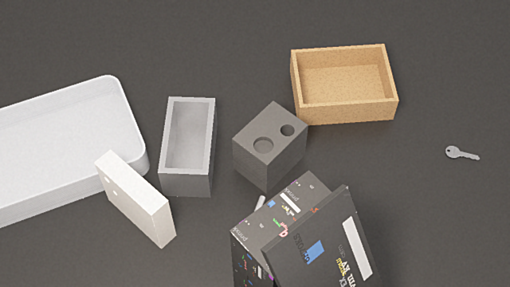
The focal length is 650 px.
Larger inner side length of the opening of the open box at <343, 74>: 0.119 meters
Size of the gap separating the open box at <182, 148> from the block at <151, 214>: 0.026 meters
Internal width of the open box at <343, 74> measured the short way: 0.088 meters
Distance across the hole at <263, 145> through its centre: 0.024 meters
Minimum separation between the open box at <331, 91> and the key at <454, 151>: 0.080 meters
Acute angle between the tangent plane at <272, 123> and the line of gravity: 90°
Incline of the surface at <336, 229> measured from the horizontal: 58°
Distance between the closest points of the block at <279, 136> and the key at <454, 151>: 0.184 meters
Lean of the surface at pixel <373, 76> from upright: 90°
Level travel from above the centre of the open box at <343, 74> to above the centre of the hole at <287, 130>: 0.135 meters
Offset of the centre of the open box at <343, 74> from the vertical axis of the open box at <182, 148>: 0.227 meters
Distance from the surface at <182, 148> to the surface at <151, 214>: 0.161 meters
